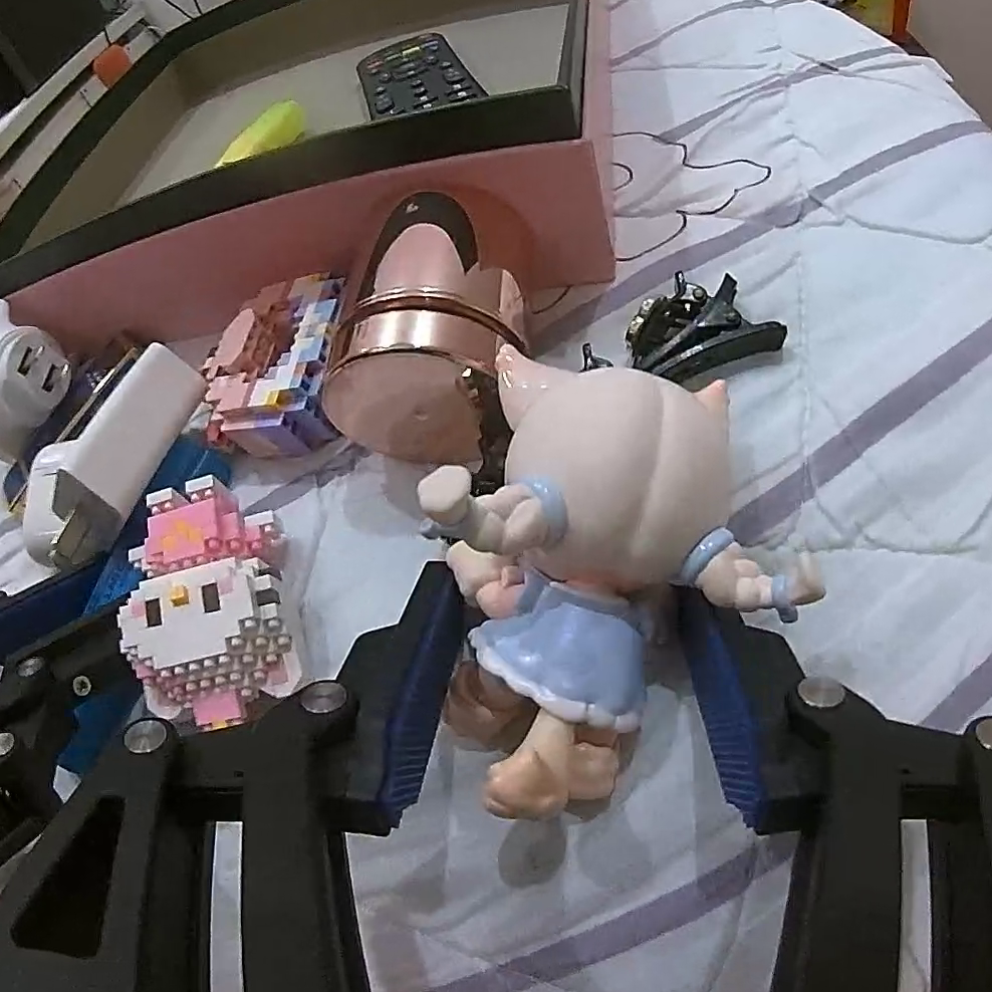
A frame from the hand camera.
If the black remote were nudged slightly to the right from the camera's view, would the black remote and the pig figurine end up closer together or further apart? Closer together
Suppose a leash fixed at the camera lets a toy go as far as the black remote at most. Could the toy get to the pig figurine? Yes
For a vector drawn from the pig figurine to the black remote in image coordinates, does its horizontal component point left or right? Left
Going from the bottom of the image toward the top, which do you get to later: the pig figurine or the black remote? The black remote
